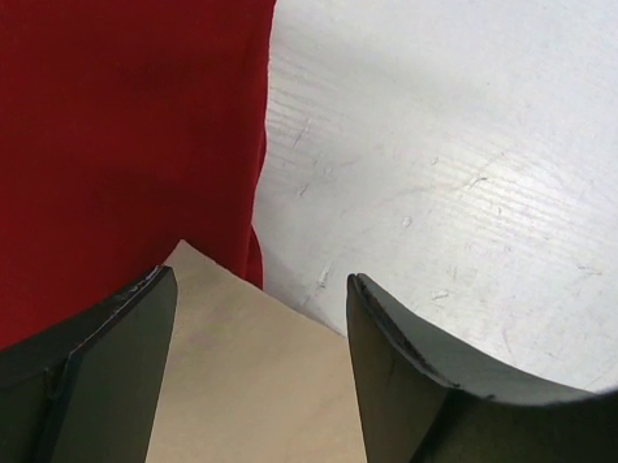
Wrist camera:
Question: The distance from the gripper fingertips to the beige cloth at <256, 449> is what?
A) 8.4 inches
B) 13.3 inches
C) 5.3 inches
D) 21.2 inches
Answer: C)

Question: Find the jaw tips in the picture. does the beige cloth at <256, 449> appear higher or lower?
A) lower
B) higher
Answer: A)

